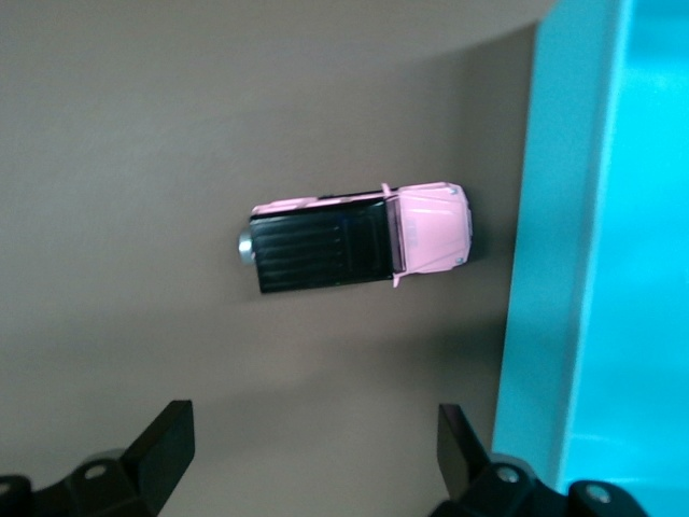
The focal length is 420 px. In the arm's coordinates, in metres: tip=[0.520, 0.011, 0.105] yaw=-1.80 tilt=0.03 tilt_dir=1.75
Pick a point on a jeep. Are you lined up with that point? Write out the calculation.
Jeep: at (362, 236)
Where the gripper would land: (334, 330)
Error right in the picture ≈ 0.018 m
Error up in the picture ≈ 0.064 m
Picture right, in the arm's axes = (cos(yaw), sin(yaw)) = (cos(-1.80), sin(-1.80)) = (-0.227, -0.974)
Picture up, in the arm's axes = (-sin(yaw), cos(yaw)) = (0.974, -0.227)
Move = error right × picture right + error up × picture up = 0.018 × (-0.227, -0.974) + 0.064 × (0.974, -0.227) = (0.058, -0.032) m
New position = tip + move = (0.520, 0.011) + (0.058, -0.032) = (0.578, -0.021) m
Distance to move = √(0.058² + (-0.032)²) = 0.066 m
Lined up (within 0.02 m)? 0.066 ≥ 0.02, so no
